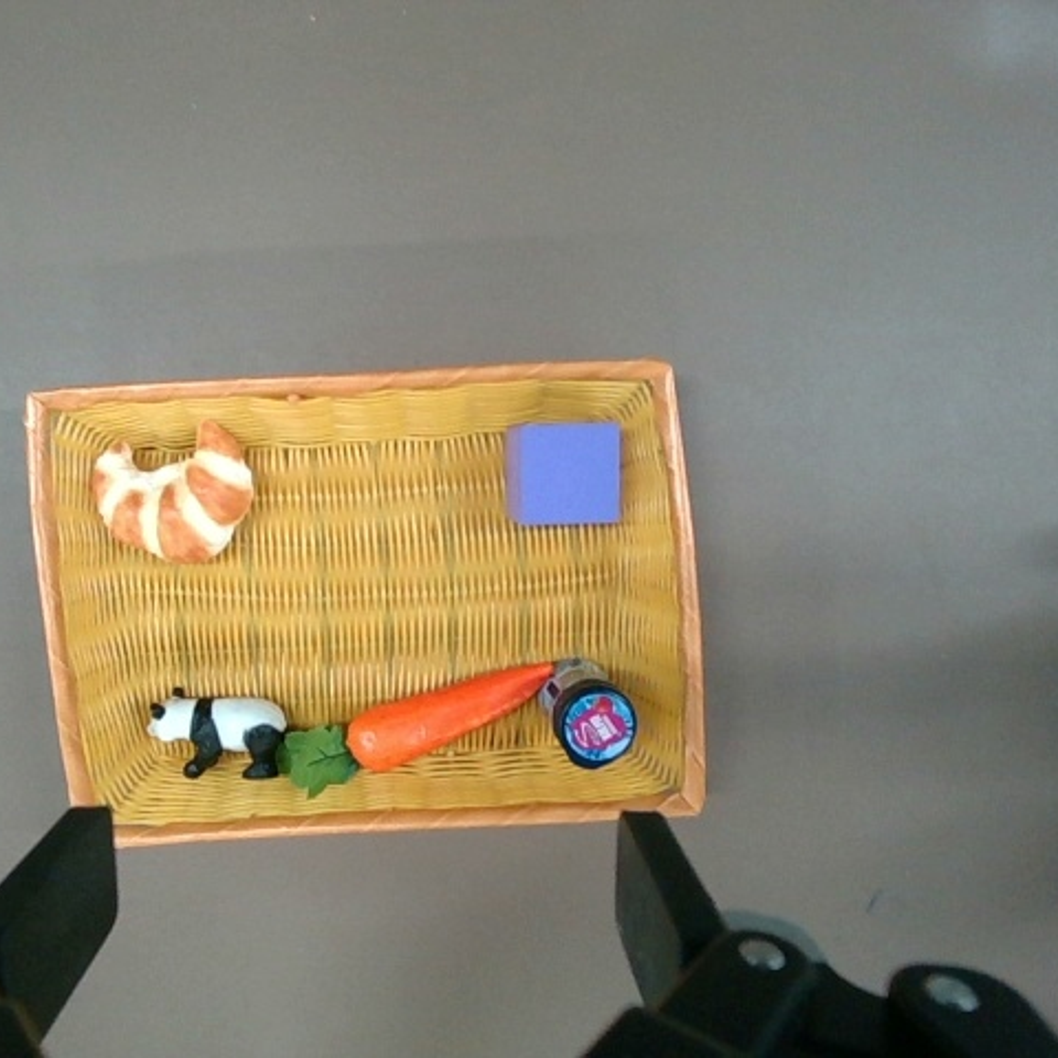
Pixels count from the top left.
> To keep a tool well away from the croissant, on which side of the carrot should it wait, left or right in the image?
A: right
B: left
A
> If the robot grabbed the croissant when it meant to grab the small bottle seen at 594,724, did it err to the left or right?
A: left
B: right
A
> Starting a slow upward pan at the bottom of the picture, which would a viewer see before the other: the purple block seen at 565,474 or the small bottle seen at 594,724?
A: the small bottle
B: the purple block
A
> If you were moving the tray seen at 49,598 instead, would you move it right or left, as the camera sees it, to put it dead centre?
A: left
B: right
B
